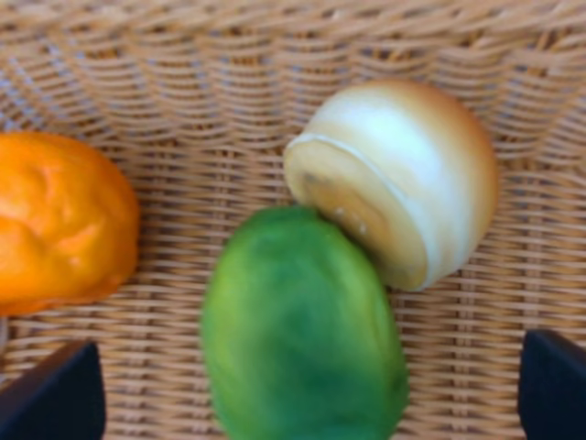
Operator: How far is the pale peach at x=403, y=175 from where the picture was taken in inches?
Robot: 6.3 inches
Operator: How far is point x=37, y=164 from where the picture was taken in inches?
Robot: 6.5 inches
Operator: How far is the tan basket at x=183, y=54 from where the picture was taken in inches?
Robot: 7.5 inches
Operator: How far is point x=535, y=231 from where the picture was taken in inches?
Robot: 8.7 inches
Operator: How far is the orange at x=59, y=220 from where the picture was taken in inches?
Robot: 6.5 inches
Operator: How far is the green fruit at x=302, y=339 from where the picture was taken in inches?
Robot: 6.3 inches
Operator: For my depth test, please say which of point x=251, y=29 and point x=92, y=120 is the farther object.
Robot: Point x=92, y=120
Operator: what depth is point x=115, y=244 at
Answer in inches.
Robot: 7.0 inches
